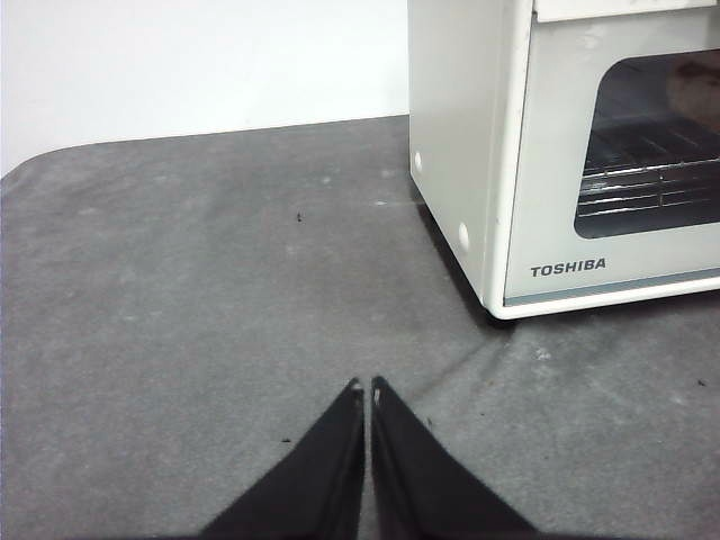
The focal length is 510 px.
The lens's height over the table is 0.208 metres.
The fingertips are 0.112 metres off the table.
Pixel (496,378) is 0.000 metres above the table.
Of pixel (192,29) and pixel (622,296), pixel (622,296) is lower.
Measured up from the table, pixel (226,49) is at 0.101 metres.
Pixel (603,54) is 0.160 metres above the table.
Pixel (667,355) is 0.000 metres above the table.
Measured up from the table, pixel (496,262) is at 0.062 metres.
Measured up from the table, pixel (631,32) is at 0.168 metres.
